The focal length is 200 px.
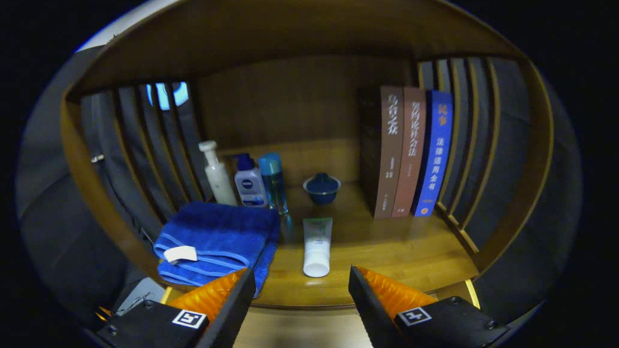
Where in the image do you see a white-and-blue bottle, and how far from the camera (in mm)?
(249, 182), 373 mm

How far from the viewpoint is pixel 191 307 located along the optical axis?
0.063 m

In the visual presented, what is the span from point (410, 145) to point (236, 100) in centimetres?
36.7

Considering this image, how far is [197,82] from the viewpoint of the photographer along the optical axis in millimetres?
361

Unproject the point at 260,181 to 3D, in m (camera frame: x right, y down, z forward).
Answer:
(-0.096, 0.016, 0.373)

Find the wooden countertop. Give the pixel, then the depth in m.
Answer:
(394, 259), 0.247 m

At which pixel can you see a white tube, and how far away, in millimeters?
[317, 247], 254 millimeters

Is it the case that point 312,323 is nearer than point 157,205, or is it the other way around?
point 312,323

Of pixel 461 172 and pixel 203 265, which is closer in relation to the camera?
pixel 203 265

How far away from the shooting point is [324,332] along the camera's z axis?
16.4 cm

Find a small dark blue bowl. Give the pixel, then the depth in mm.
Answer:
[322, 189], 370 mm

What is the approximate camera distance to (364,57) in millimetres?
344

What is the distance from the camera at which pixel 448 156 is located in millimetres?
289

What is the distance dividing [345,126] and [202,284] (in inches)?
16.96

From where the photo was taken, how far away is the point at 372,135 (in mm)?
324

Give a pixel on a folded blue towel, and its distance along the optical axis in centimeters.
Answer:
(217,242), 22.9 centimeters

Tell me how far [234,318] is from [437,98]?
0.355 m

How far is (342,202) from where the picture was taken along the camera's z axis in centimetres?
40.4

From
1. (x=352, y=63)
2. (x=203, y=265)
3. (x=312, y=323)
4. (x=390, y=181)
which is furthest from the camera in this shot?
(x=352, y=63)

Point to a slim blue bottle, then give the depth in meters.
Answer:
[273,182], 0.340 meters

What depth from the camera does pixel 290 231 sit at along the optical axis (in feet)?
1.084

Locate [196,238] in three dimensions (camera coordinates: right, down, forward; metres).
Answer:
(-0.166, 0.104, 0.239)

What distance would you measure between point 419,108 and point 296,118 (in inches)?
10.18
